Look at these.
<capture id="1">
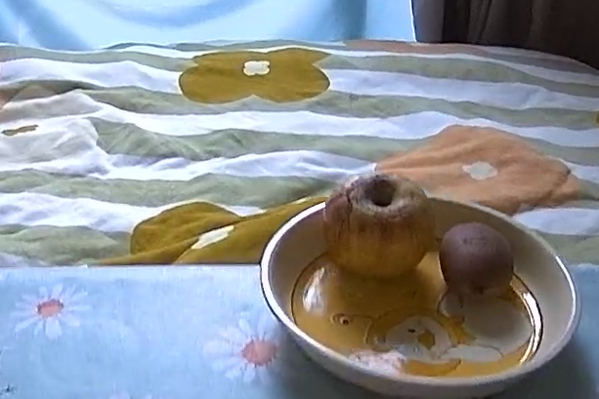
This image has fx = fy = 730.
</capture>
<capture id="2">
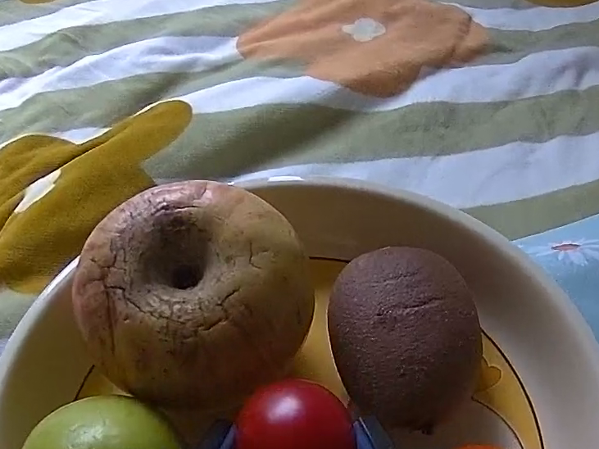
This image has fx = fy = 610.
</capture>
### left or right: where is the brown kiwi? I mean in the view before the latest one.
right

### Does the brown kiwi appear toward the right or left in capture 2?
right

